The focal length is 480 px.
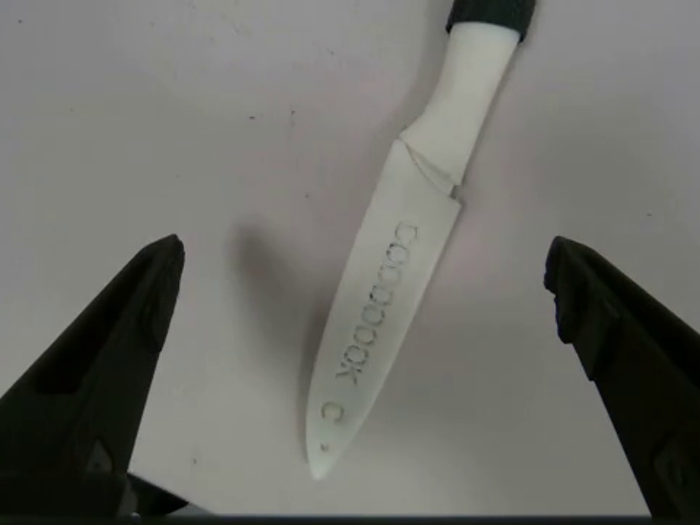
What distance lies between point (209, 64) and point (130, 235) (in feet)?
0.199

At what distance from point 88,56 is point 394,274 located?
0.119 m

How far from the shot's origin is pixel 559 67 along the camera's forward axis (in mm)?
153

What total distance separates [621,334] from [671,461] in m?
0.024

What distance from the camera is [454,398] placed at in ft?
0.542

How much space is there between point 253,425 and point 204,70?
118 millimetres

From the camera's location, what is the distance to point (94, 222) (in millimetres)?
153

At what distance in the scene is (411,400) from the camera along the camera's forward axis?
0.539 ft

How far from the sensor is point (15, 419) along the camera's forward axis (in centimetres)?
6.5

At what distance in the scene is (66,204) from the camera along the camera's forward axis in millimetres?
152

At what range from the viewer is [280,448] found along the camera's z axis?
0.163m

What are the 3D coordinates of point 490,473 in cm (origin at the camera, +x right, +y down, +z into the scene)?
(4.9, 7.4, 16.8)

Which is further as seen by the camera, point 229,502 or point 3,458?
point 229,502

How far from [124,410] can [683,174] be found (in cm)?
17.1

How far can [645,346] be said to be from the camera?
8.7cm

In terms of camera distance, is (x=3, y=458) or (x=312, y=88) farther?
(x=312, y=88)

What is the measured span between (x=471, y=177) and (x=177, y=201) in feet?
0.317

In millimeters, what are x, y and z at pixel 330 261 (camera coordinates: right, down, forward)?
(-7, 0, 159)

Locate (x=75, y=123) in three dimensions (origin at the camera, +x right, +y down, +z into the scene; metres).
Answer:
(-0.089, -0.045, 0.149)

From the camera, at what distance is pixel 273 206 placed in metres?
0.156
